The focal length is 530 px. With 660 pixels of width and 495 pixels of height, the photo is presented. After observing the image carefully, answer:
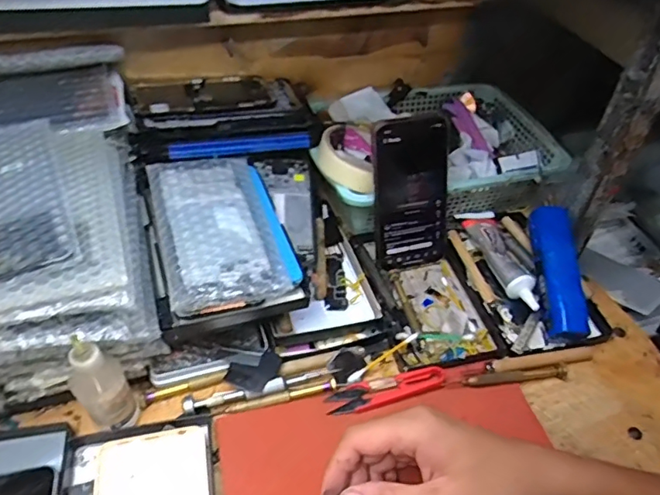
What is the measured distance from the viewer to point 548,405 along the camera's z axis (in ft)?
1.434

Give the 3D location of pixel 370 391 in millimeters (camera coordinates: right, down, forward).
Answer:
(34, 120, 436)

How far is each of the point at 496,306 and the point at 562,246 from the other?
0.083 meters

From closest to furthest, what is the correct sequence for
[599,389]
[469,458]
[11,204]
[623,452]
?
1. [469,458]
2. [11,204]
3. [623,452]
4. [599,389]

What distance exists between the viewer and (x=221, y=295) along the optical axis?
39.5 centimetres

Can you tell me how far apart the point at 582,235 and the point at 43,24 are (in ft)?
1.655

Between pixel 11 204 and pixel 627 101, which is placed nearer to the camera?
pixel 11 204

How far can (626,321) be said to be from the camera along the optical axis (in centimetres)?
49.8

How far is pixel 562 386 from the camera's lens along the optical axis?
45.1 cm

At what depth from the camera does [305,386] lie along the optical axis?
43.5 cm

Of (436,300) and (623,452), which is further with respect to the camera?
(436,300)

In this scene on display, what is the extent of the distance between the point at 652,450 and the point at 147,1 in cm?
53.8

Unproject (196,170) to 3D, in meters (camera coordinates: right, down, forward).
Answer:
(-0.121, -0.070, 0.493)

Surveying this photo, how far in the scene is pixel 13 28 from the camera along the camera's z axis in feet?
1.419

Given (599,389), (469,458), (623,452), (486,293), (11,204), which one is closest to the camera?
(469,458)

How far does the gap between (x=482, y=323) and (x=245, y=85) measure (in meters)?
0.342

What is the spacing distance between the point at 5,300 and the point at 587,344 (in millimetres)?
462

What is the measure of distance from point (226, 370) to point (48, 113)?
258mm

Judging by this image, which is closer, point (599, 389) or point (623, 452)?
point (623, 452)

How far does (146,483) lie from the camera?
374mm

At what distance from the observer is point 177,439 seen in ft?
1.297

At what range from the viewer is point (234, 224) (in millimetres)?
448

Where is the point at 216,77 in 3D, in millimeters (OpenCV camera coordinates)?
(-120, -180, 582)
